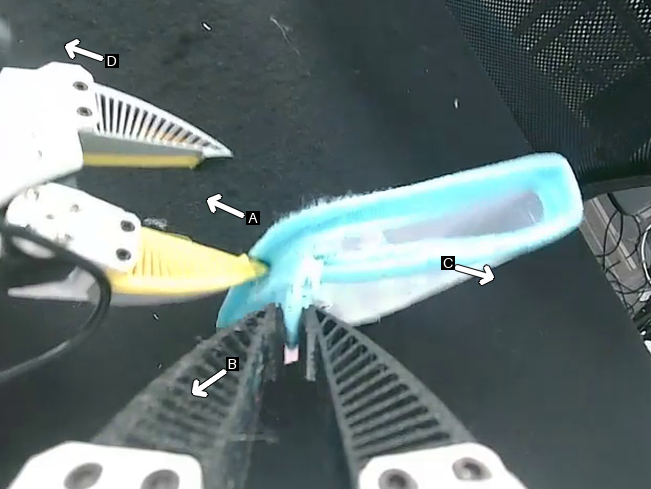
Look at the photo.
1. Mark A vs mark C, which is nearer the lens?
mark A
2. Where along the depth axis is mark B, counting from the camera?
around 3.8 inches
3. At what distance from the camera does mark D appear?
around 14.4 inches
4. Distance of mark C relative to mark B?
around 15.2 inches
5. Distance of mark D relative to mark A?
around 6.4 inches
